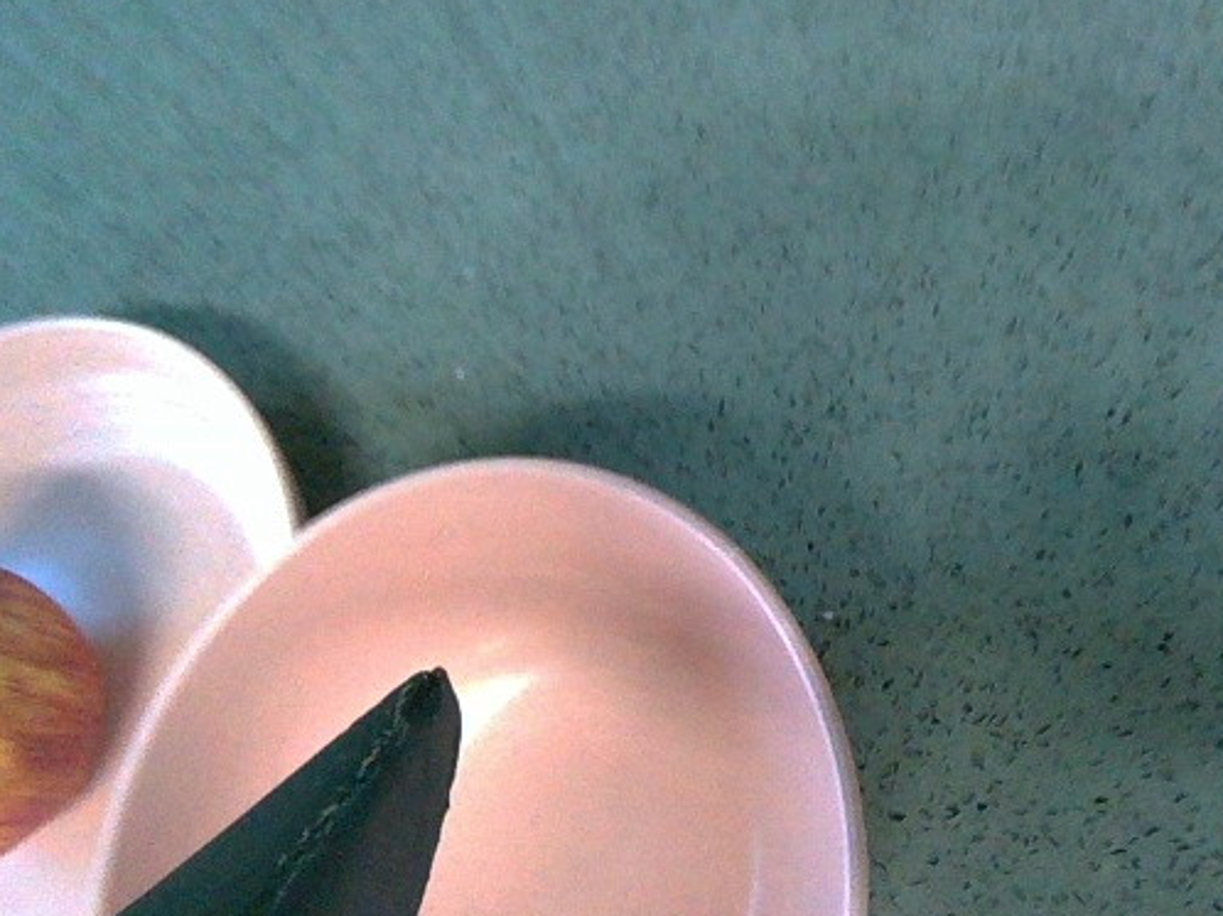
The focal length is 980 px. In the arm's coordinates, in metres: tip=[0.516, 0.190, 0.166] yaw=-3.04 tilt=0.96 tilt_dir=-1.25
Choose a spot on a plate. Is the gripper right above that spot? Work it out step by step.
Plate: at (94, 472)
Where the gripper would land: (936, 787)
Offset right in the picture ≈ -0.228 m
Offset up in the picture ≈ 0.085 m
Picture right, in the arm's axes = (cos(yaw), sin(yaw)) = (cos(-3.04), sin(-3.04)) = (-0.995, -0.101)
Picture up, in the arm's axes = (-sin(yaw), cos(yaw)) = (0.101, -0.995)
Move = offset right × picture right + offset up × picture up = -0.228 × (-0.995, -0.101) + 0.085 × (0.101, -0.995) = (0.235, -0.062) m
Goal = tip + move = (0.516, 0.190) + (0.235, -0.062) = (0.751, 0.128) m
Distance to move = √(0.235² + (-0.062)²) = 0.243 m
Lined up (within 0.02 m)? 0.243 ≥ 0.02, so no
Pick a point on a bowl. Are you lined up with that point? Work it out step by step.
Bowl: at (575, 779)
Where the gripper would land: (936, 787)
Offset right in the picture ≈ -0.075 m
Offset up in the picture ≈ 0.002 m
Picture right, in the arm's axes = (cos(yaw), sin(yaw)) = (cos(-3.04), sin(-3.04)) = (-0.995, -0.101)
Picture up, in the arm's axes = (-sin(yaw), cos(yaw)) = (0.101, -0.995)
Move = offset right × picture right + offset up × picture up = -0.075 × (-0.995, -0.101) + 0.002 × (0.101, -0.995) = (0.075, 0.006) m
Goal = tip + move = (0.516, 0.190) + (0.075, 0.006) = (0.591, 0.196) m
Distance to move = √(0.075² + 0.006²) = 0.075 m
Lined up (within 0.02 m)? 0.075 ≥ 0.02, so no
